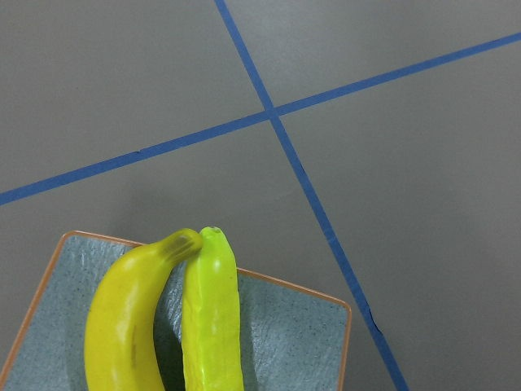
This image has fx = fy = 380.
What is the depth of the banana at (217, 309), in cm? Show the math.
Real span ≈ 3.7 cm
Endpoints: (182, 311), (239, 308)
Span in the image = sqrt((239 - 182)^2 + (311 - 308)^2) = 57 px
Distance from the camera = focal length * real span / span in the image = 380 * 3.7 / 57 = 24.7 cm
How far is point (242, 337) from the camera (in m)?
0.27
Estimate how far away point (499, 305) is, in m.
0.36
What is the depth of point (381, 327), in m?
0.34
